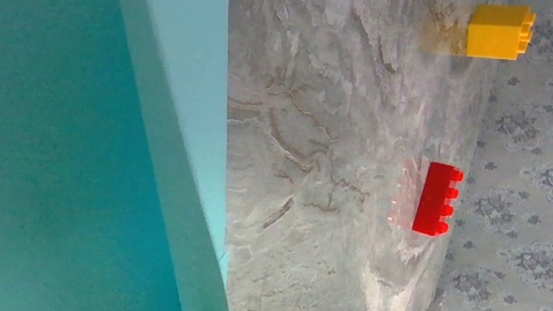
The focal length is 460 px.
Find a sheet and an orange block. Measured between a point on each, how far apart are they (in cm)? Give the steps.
Sheet: at (31, 158), depth ≈ 9.8 cm
Orange block: at (500, 31), depth ≈ 36.7 cm
Offset in the image plane ≈ 29.7 cm
Depth offset = 36.7 - 9.8 = 26.9 cm
Total distance = √(offset in the image plane² + depth offset²) = √(29.7² + 26.9²) = 40.1 cm
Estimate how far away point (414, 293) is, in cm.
48.7
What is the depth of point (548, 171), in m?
0.57
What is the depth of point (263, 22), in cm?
15.6
